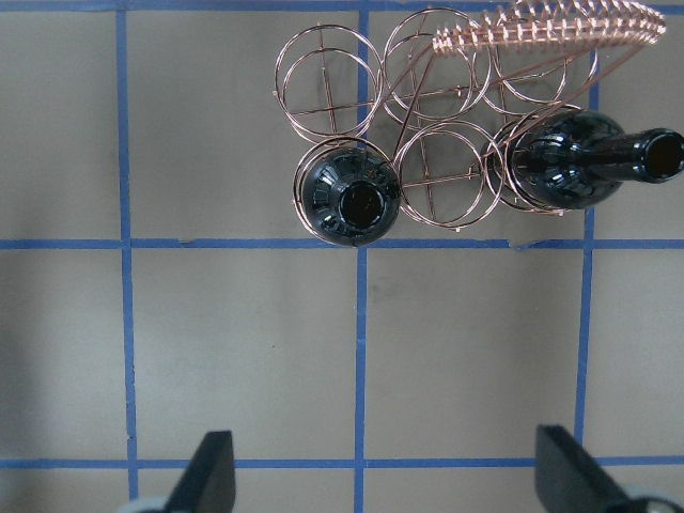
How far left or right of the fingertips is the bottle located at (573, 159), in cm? 14.2cm right or so.
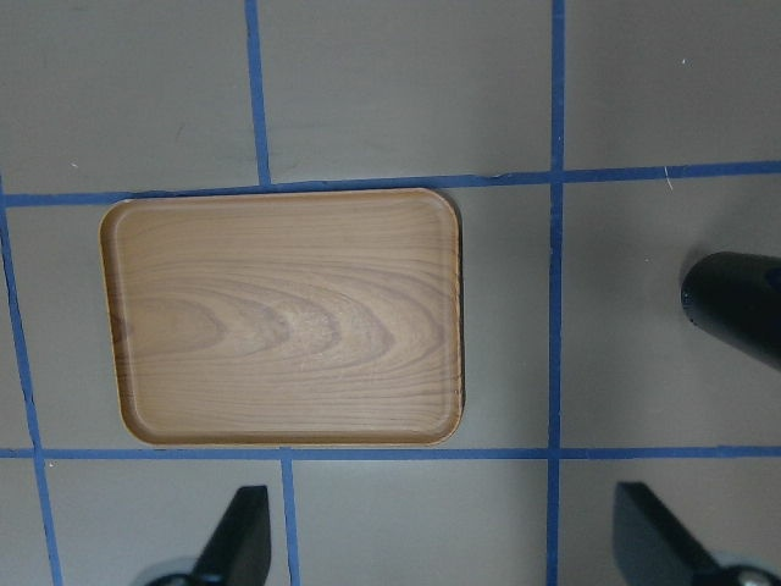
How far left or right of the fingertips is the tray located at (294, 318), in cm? 9.9cm left or so.
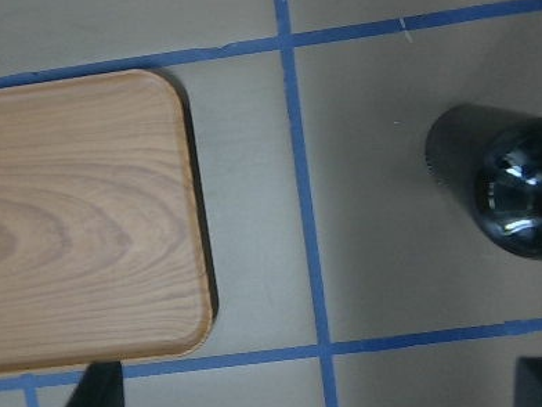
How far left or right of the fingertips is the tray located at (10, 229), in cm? 21.2cm left or so.
